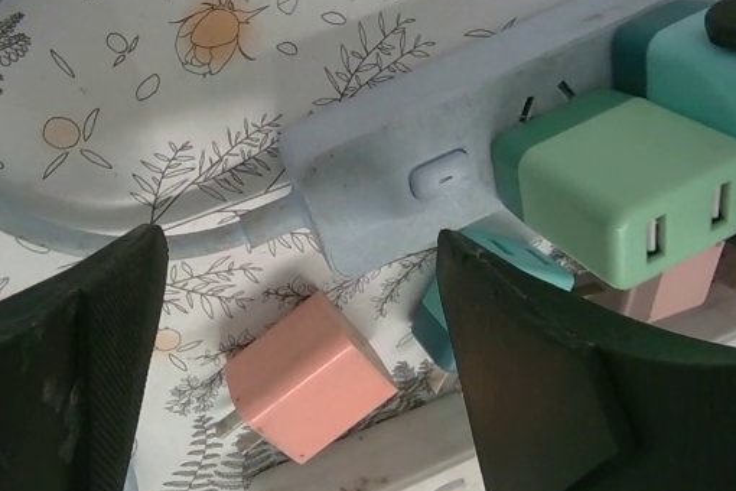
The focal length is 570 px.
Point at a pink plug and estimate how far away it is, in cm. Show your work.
Location: (310, 376)
Opposite edges: (257, 340), (334, 439)
Span in the image = sqrt((334 - 257)**2 + (439 - 340)**2) = 125 px
Actual span ~ 4.2 cm
Depth = focal length * actual span / span in the image = 570 * 4.2 / 125 = 19.2 cm
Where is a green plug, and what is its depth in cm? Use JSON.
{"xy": [632, 187], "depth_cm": 12.1}
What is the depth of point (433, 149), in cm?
15.4
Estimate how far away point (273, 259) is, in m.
0.186
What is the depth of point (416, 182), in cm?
15.6
